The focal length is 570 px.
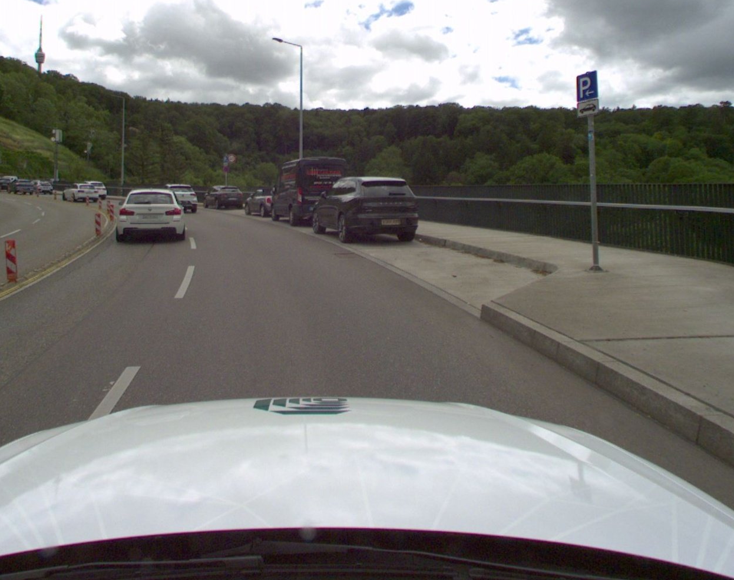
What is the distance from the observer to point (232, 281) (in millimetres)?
9098

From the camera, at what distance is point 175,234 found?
1406 centimetres

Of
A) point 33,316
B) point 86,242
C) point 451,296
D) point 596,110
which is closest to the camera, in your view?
point 33,316

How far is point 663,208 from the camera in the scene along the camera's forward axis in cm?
1145

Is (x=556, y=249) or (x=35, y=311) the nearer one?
(x=35, y=311)

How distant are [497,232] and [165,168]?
5597 cm

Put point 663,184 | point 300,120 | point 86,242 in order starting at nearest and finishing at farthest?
point 663,184, point 86,242, point 300,120

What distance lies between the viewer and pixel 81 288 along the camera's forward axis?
8.40 m

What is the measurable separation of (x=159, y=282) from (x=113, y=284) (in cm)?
73

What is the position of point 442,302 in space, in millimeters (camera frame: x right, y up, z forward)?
(899, -123, 7665)

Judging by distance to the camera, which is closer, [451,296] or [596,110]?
[451,296]

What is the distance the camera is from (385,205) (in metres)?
14.4

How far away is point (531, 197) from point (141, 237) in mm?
10378

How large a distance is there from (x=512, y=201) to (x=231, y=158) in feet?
89.2

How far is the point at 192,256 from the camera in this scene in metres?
12.1

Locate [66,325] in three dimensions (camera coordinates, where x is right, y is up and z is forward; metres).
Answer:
(-3.40, -0.42, 6.22)

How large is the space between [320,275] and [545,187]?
25.5ft

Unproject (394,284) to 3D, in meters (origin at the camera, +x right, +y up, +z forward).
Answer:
(0.37, 0.12, 9.08)

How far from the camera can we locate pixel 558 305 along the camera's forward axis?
22.0 ft

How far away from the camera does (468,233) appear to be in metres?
15.7

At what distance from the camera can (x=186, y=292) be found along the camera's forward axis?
8.15 meters

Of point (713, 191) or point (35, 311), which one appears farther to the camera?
point (713, 191)

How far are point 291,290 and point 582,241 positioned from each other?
798 centimetres
